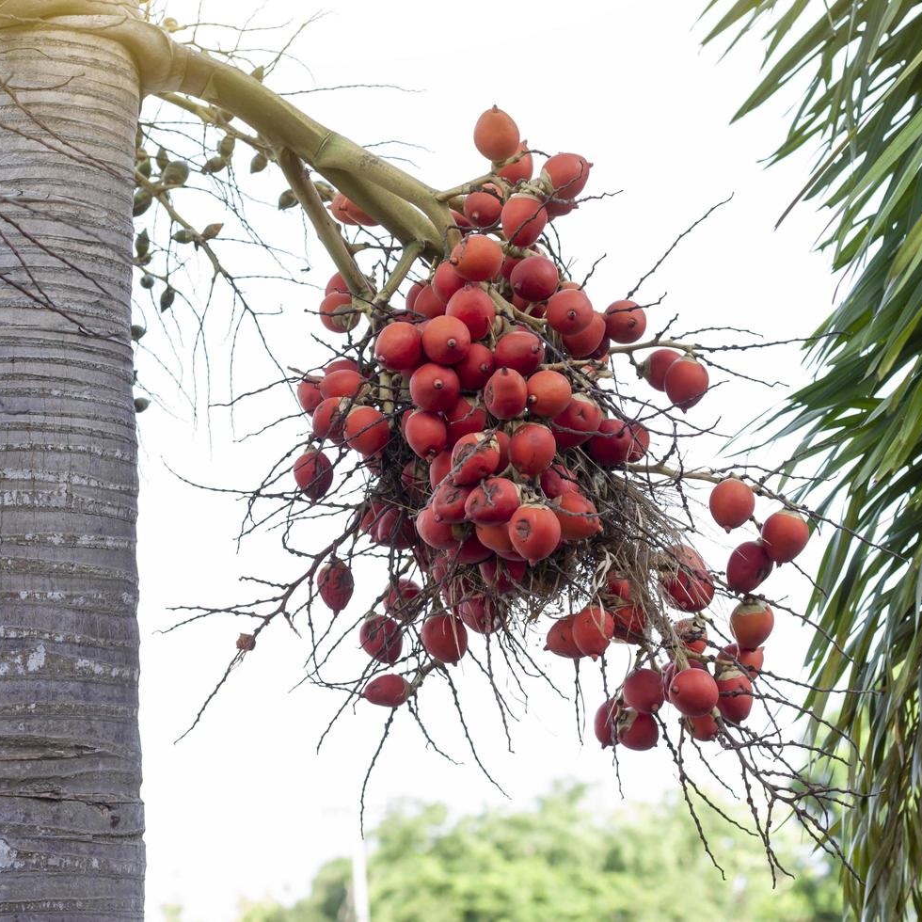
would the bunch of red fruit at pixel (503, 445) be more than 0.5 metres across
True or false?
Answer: false
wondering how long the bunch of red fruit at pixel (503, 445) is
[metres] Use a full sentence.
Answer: The span of the bunch of red fruit at pixel (503, 445) along its longest direction is 0.42 metres.
